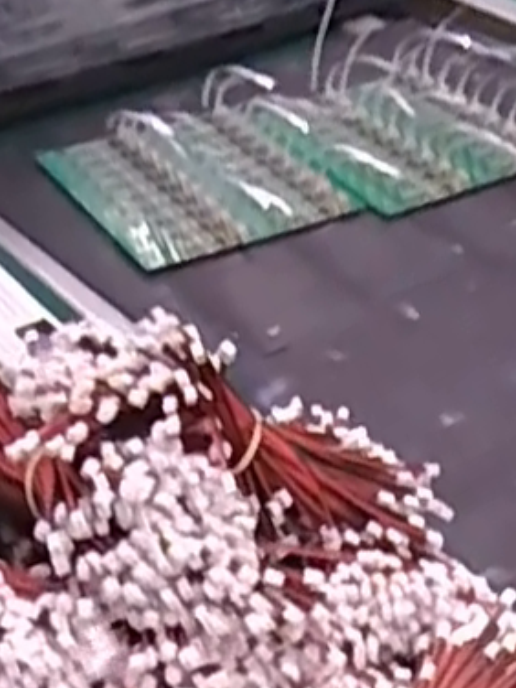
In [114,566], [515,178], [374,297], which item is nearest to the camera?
[114,566]

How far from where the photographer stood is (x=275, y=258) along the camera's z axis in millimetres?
780

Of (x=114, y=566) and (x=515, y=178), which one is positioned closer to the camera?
(x=114, y=566)

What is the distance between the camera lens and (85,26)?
95.7cm

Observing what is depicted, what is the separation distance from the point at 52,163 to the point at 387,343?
13.06 inches

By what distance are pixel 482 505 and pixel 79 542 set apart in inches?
9.62

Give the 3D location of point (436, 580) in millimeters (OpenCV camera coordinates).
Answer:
(77, 103, 487)

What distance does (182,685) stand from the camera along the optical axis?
39.5 centimetres

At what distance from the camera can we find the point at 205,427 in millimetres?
443

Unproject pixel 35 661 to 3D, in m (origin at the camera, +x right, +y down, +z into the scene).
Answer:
(-0.078, 0.111, 0.398)

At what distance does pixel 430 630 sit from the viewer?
1.568 ft

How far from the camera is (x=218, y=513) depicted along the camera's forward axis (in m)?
0.42

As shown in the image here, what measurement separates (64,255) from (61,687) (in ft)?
1.60

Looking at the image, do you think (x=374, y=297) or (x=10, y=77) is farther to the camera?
(x=10, y=77)

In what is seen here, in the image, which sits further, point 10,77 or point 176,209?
point 10,77

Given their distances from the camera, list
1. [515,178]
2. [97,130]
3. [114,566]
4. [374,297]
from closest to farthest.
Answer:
[114,566], [374,297], [515,178], [97,130]

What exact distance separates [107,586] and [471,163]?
1.784ft

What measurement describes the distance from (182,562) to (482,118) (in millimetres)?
558

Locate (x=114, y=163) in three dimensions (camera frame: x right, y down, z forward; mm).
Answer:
(-107, -134, 903)

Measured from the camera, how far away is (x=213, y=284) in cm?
76.5

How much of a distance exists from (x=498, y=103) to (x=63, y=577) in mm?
584

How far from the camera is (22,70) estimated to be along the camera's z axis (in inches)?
37.10

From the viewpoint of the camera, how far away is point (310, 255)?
0.78m
